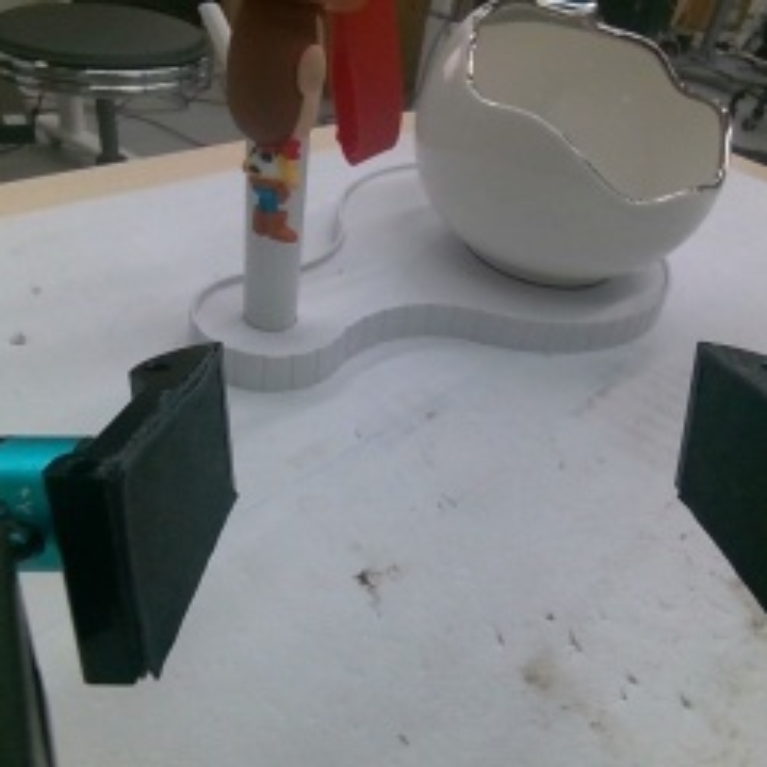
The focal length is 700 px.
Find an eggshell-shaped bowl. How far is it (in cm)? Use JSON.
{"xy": [573, 151], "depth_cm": 25.0}
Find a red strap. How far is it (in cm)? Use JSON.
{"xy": [365, 87], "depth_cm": 20.0}
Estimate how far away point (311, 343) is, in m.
0.252
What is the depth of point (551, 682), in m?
0.176
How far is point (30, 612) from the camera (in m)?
0.170
